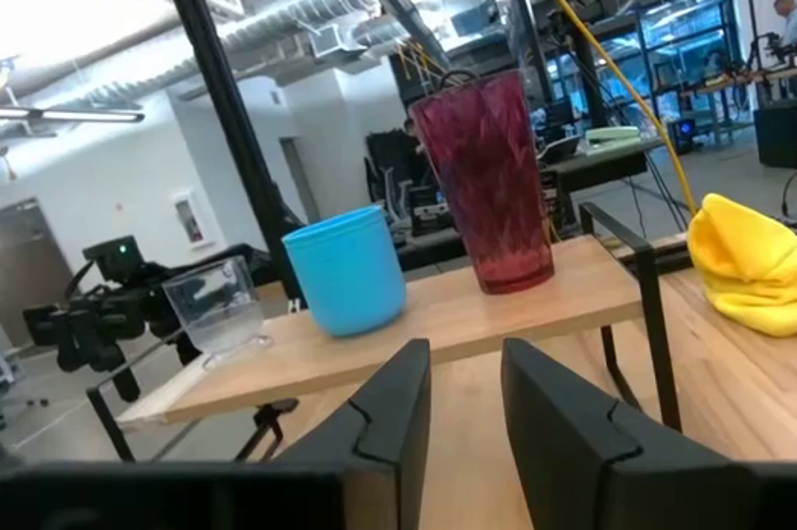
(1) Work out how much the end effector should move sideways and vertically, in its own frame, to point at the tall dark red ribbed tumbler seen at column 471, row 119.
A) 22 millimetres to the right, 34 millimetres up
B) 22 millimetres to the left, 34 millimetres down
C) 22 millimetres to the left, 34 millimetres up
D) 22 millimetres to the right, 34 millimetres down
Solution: A) 22 millimetres to the right, 34 millimetres up
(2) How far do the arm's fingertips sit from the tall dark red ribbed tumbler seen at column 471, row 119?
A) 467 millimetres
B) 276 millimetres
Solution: B) 276 millimetres
